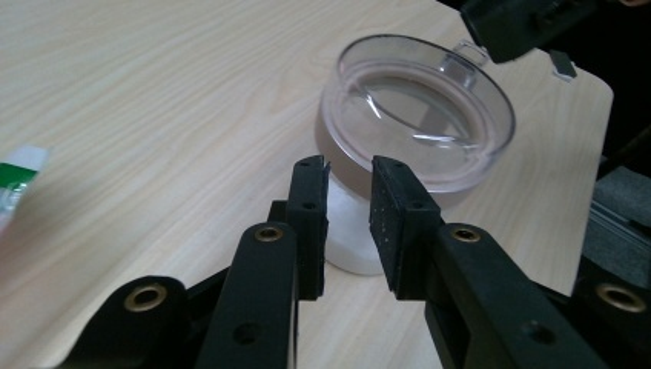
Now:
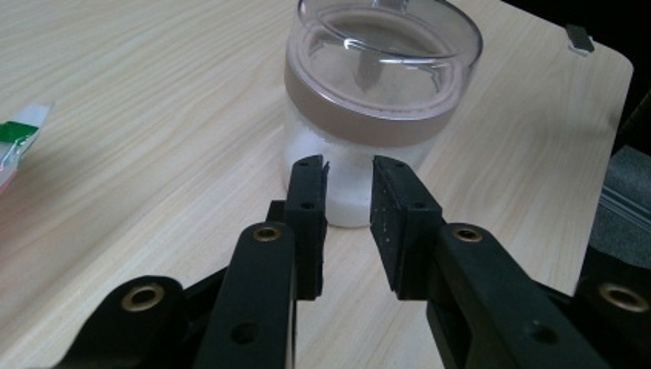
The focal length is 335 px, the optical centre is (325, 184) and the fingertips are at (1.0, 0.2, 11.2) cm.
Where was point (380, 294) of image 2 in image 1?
[382, 328]
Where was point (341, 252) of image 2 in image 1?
[341, 288]
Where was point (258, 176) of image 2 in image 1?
[257, 209]
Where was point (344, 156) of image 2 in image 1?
[358, 210]
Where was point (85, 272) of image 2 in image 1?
[80, 316]
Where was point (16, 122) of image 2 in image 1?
[8, 163]
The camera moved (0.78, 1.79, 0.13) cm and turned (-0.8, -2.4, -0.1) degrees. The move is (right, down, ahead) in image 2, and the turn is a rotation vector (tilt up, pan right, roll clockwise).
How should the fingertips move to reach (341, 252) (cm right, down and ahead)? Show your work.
In image 1: (341, 288)
Lens distortion: small
Corrected for the turn = (341, 288) rotated by (0.8, 2.4, 0.1) degrees = (355, 283)
Parallax in y = 283 − 252 = 31 px
Pixels from centre = 283 − 184 = 99 px
Depth = (focal length × move down − pixels from centre × move ahead) ÷ parallax = (335 × 1.79 − 99 × 0.13) ÷ 31 = (599.65 − 12.87) ÷ 31 = 586.78 ÷ 31 = 18.9 cm
Right of the camera = (x − centre x) × depth ÷ focal length = (341 − 325) × 18.9 ÷ 335 = 0.9 cm
Down from the camera = (y − centre y) × depth ÷ focal length = (252 − 184) × 18.9 ÷ 335 = 3.8 cm
From the fingertips = (right, down, depth) − fingertips = (0.9, 3.8, 18.9) − (1.0, 0.2, 11.2) = (-0.1, 3.6, 7.7) cm
Between the fingers? no
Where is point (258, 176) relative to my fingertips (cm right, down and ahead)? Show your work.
In image 1: (257, 209)
Lens distortion: small
Corrected for the turn = (257, 209) rotated by (0.8, 2.4, 0.1) degrees = (272, 204)
Parallax in y = 204 − 176 = 28 px
Pixels from centre = 204 − 184 = 20 px
Depth = (focal length × move down − pixels from centre × move ahead) ÷ parallax = (335 × 1.79 − 20 × 0.13) ÷ 28 = (599.65 − 2.6) ÷ 28 = 597.05 ÷ 28 = 21.3 cm
Right of the camera = (x − centre x) × depth ÷ focal length = (258 − 325) × 21.3 ÷ 335 = -4.3 cm
Down from the camera = (y − centre y) × depth ÷ focal length = (176 − 184) × 21.3 ÷ 335 = -0.5 cm
From the fingertips = (right, down, depth) − fingertips = (-4.3, -0.5, 21.3) − (1.0, 0.2, 11.2) = (-5.3, -0.7, 10.1) cm
Between the fingers? no
